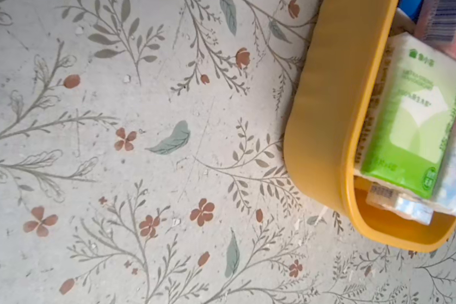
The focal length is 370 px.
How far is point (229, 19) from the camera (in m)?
0.219
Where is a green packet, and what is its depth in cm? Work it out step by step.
Pixel: (420, 81)
Opposite edges: (389, 183), (431, 47)
Apparent span = √((431 - 389)² + (183 - 47)²) = 142 px
Actual span ≈ 6.9 cm
Distance = focal length · actual span / apparent span = 370 · 6.9 / 142 = 18.0 cm
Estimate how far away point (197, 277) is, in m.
0.232
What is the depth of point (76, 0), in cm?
17.1
